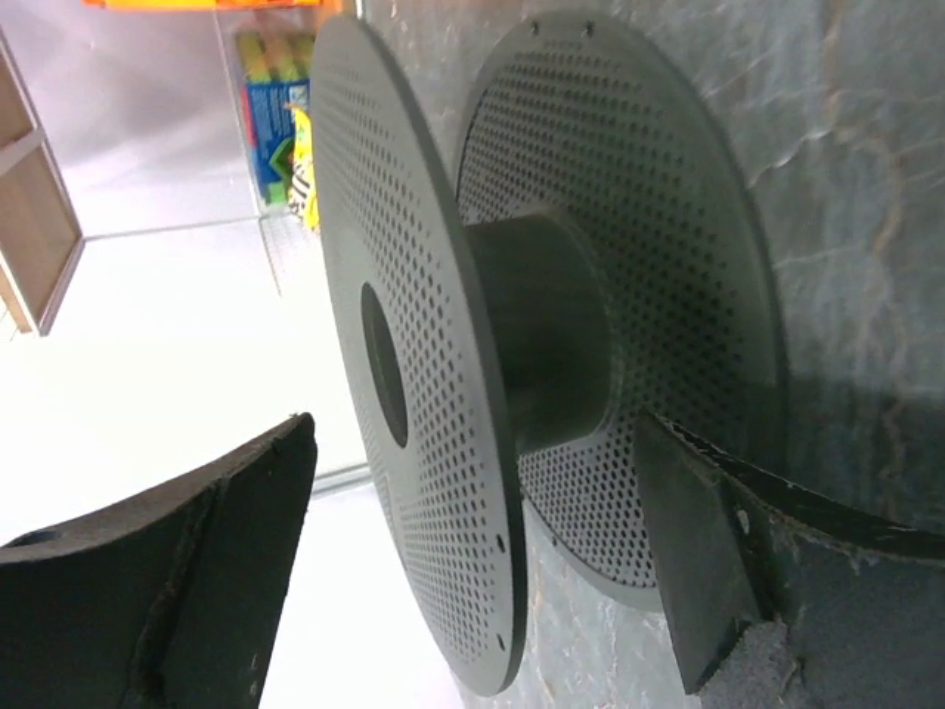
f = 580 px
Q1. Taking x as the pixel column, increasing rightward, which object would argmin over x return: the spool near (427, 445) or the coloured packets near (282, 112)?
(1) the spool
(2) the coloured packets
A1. 2

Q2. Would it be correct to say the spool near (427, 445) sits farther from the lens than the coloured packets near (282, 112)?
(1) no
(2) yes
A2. 1

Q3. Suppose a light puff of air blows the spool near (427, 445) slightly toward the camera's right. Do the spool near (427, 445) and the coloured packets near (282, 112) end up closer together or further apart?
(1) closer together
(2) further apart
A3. 2

